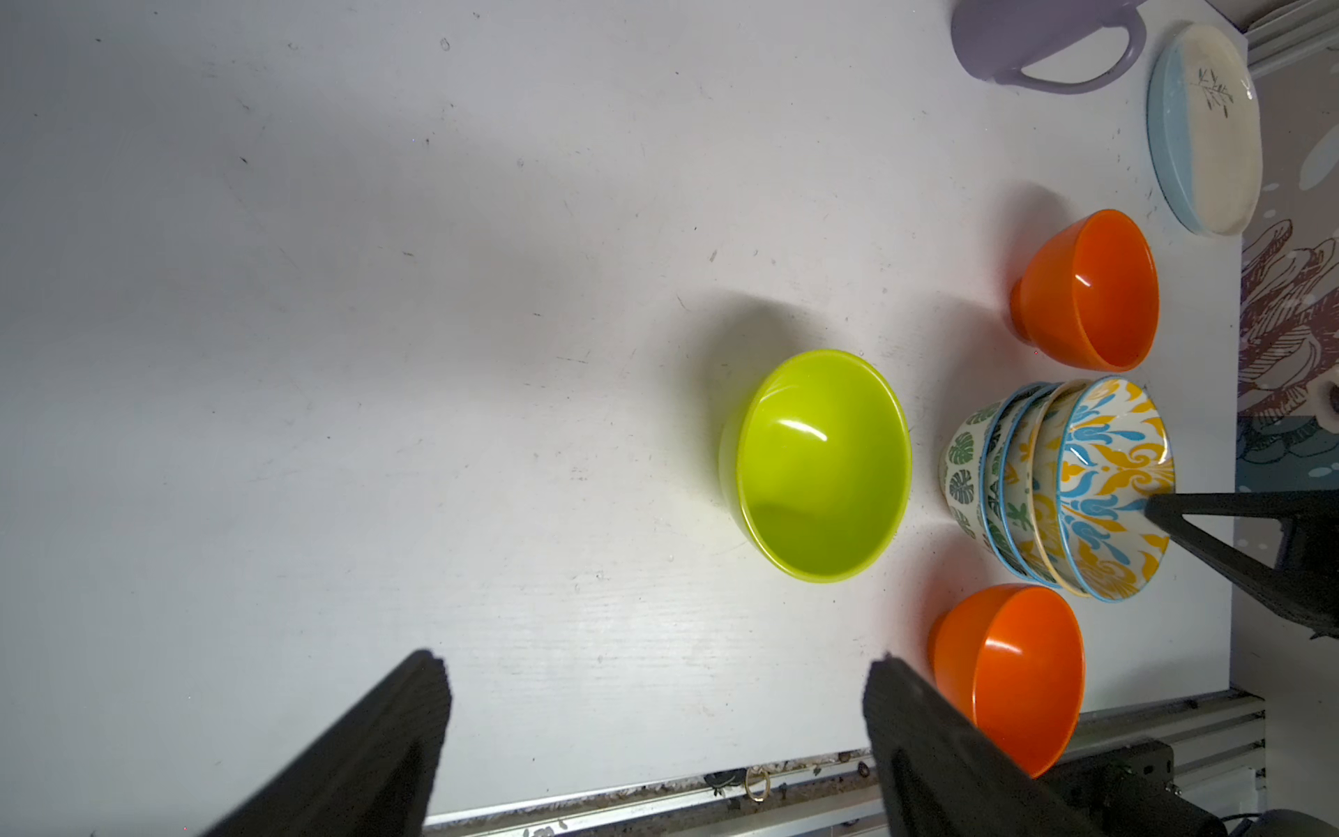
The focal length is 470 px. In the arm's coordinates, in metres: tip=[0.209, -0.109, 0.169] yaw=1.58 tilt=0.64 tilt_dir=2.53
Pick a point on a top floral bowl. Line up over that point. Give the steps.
Top floral bowl: pixel (1109, 492)
Spot straight below the gripper: (539, 526)
Error right in the picture ≈ 0.348 m
Error up in the picture ≈ 0.005 m
Picture right, in the arm's axes = (cos(yaw), sin(yaw)) = (cos(1.58), sin(1.58)) = (-0.009, 1.000)
Picture up, in the arm's axes = (-sin(yaw), cos(yaw)) = (-1.000, -0.009)
Move = error right * picture right + error up * picture up = 0.348 * (-0.009, 1.000) + 0.005 * (-1.000, -0.009) = (-0.008, 0.348) m
Goal = tip + move = (0.209, -0.109) + (-0.008, 0.348) = (0.201, 0.239) m
Length of the move = sqrt((-0.008)^2 + 0.348^2) = 0.348 m
Lined up to begin with (within 0.02 m)? 0.348 >= 0.02, so no
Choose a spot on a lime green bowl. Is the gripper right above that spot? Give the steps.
Lime green bowl: pixel (821, 463)
Spot straight below the gripper: (539, 526)
Error right in the picture ≈ 0.163 m
Error up in the picture ≈ 0.025 m
Picture right, in the arm's axes = (cos(yaw), sin(yaw)) = (cos(1.58), sin(1.58)) = (-0.009, 1.000)
Picture up, in the arm's axes = (-sin(yaw), cos(yaw)) = (-1.000, -0.009)
Move = error right * picture right + error up * picture up = 0.163 * (-0.009, 1.000) + 0.025 * (-1.000, -0.009) = (-0.026, 0.163) m
Goal = tip + move = (0.209, -0.109) + (-0.026, 0.163) = (0.183, 0.054) m
Length of the move = sqrt((-0.026)^2 + 0.163^2) = 0.165 m
Lined up (within 0.02 m)? 0.165 >= 0.02, so no
